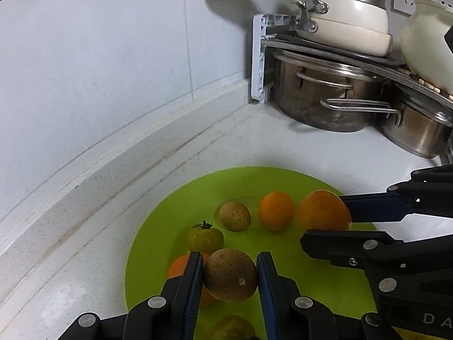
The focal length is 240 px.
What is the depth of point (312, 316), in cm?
6.9
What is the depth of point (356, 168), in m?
0.28
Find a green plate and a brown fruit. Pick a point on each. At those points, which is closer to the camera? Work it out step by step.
Green plate: at (156, 221), depth ~ 20.3 cm
Brown fruit: at (231, 274), depth ~ 10.6 cm
Compare the depths: 10.6 < 20.3
Answer: brown fruit
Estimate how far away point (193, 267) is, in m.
0.10
